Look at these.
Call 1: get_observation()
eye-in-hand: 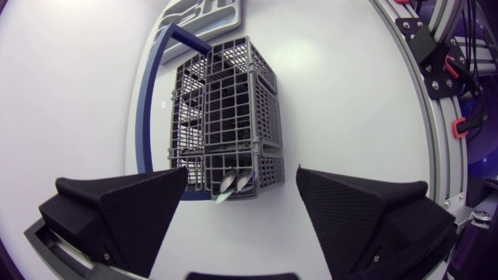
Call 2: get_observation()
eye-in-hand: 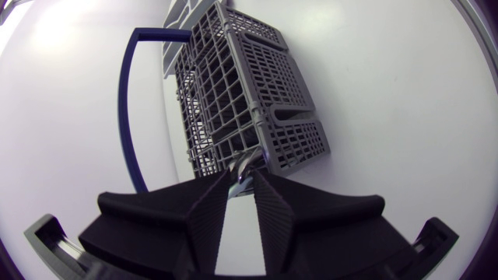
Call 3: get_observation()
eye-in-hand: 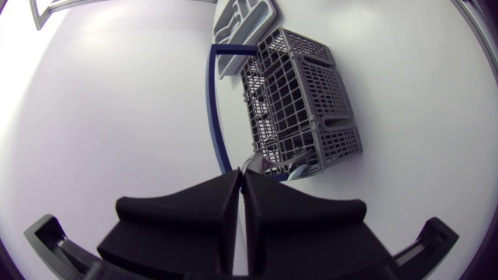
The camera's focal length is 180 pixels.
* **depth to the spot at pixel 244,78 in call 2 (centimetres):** 14.9
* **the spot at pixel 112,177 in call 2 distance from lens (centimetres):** 51.0
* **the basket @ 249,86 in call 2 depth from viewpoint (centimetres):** 14.9
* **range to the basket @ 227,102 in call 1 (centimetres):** 22.9
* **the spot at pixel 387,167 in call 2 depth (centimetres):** 14.6
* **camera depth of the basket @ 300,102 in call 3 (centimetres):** 22.0
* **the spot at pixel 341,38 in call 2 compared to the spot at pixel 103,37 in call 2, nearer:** spot at pixel 341,38 in call 2
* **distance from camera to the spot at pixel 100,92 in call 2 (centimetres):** 57.0
